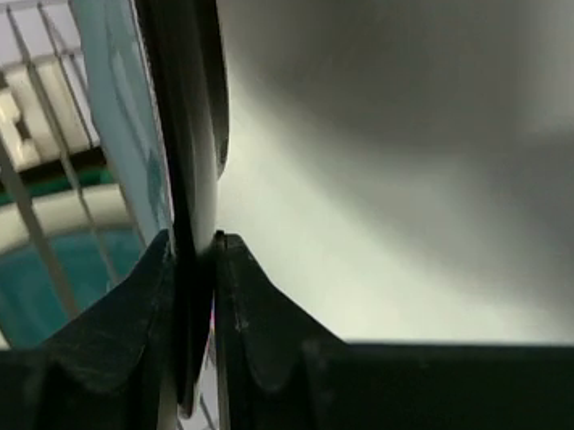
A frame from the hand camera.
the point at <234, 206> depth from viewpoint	364 millimetres
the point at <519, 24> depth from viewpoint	103 millimetres
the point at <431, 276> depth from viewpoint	171 millimetres
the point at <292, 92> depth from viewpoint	205 millimetres
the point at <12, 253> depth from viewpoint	511 millimetres
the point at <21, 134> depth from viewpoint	605 millimetres
